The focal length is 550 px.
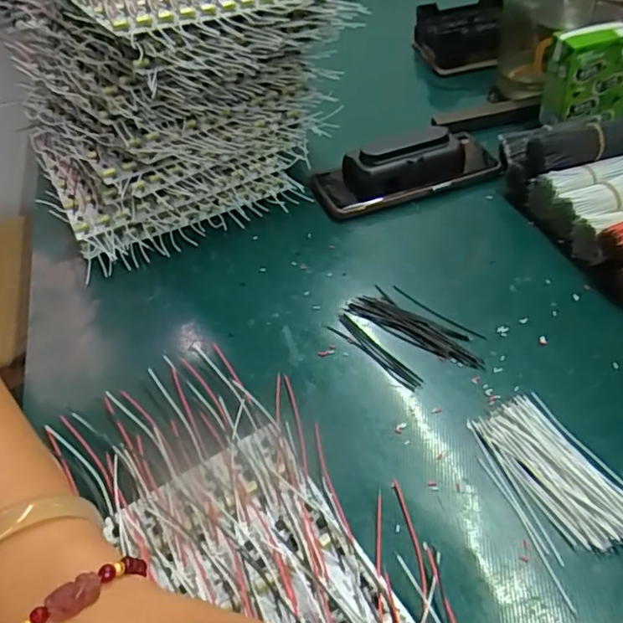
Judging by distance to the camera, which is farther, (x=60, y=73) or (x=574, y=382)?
(x=60, y=73)

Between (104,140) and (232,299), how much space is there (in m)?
0.20

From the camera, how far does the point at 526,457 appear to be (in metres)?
0.30

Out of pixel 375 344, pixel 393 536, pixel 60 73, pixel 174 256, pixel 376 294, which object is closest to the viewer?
pixel 393 536

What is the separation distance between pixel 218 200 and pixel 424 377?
0.26 m

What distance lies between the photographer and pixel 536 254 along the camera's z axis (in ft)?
1.38

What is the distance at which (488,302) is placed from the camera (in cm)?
38.8

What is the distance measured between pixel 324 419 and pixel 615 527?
0.525ft

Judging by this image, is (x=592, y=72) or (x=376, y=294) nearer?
(x=376, y=294)

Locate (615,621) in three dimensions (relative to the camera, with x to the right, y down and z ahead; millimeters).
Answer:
(133, 135, 242)

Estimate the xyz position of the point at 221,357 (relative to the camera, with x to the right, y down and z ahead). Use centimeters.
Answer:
(-6.0, 3.0, 36.9)

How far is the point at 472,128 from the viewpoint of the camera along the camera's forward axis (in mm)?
561

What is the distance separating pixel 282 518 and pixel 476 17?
638 mm

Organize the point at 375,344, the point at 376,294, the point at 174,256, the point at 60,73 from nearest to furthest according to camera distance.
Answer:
the point at 375,344
the point at 376,294
the point at 174,256
the point at 60,73

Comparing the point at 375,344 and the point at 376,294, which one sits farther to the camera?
the point at 376,294

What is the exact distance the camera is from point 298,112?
1.701ft

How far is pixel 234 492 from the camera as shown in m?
0.30

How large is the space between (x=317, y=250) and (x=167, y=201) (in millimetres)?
140

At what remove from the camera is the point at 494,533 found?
0.28m

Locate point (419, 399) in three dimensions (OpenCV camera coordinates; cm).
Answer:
(6.6, 5.4, 33.8)

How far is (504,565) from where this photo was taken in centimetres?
26.5

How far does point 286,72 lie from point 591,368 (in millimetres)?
355

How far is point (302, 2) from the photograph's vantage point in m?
0.47
